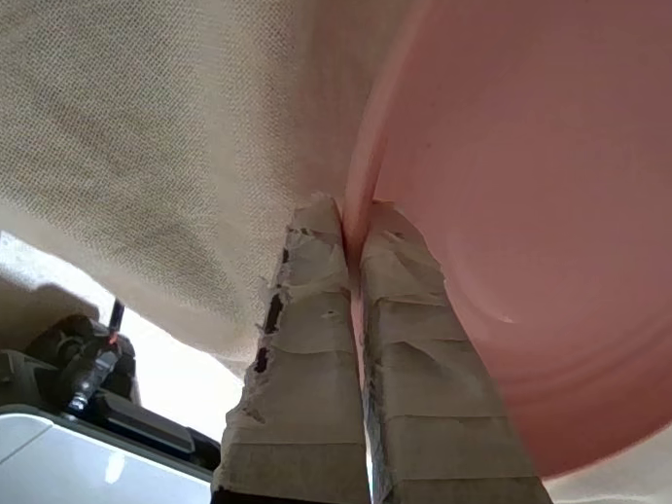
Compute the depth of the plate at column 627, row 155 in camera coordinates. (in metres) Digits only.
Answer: 0.184
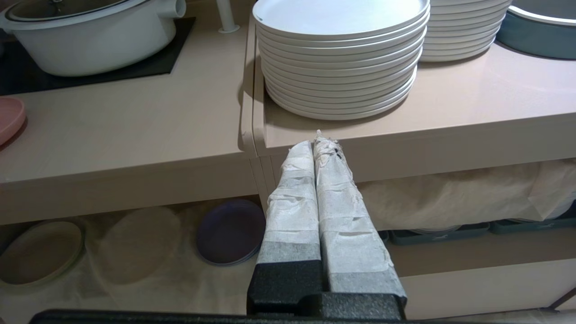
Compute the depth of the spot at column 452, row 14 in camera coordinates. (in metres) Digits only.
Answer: 0.436
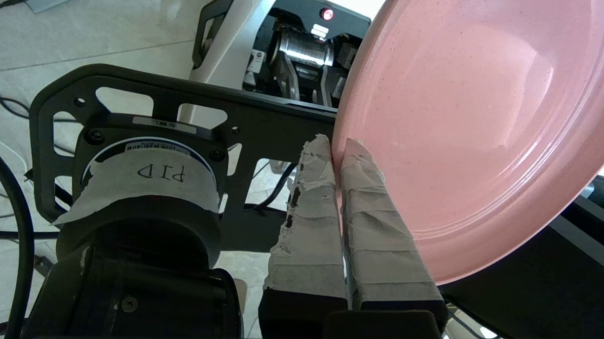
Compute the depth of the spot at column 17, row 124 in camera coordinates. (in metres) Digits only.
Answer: 1.056
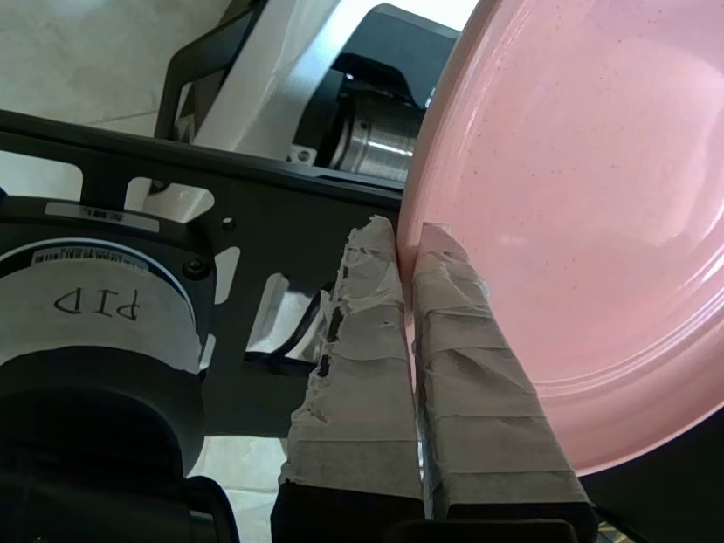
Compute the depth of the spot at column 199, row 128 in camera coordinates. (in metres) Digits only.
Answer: 0.611
